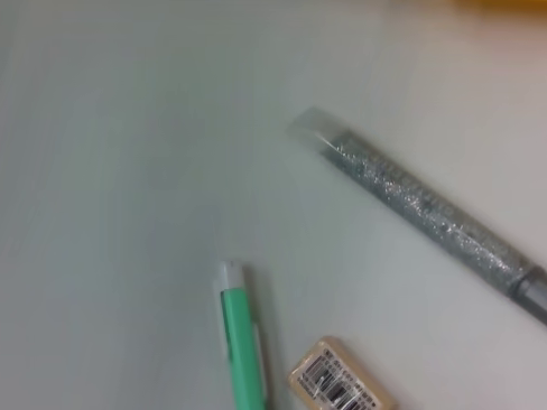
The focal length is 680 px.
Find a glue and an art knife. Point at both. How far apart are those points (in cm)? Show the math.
Glue: at (429, 211), depth ~ 22.7 cm
Art knife: at (244, 362), depth ~ 24.4 cm
Difference across the image ~ 8.2 cm
Depth difference = 24.4 - 22.7 = 1.7 cm
Straight-line distance = sqrt(difference across the image**2 + depth difference**2) = sqrt(8.2**2 + 1.7**2) = 8.4 cm
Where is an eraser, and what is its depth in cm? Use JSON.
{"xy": [340, 398], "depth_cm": 22.7}
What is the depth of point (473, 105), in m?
0.239
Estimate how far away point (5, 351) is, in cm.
31.4
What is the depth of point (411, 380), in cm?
22.8
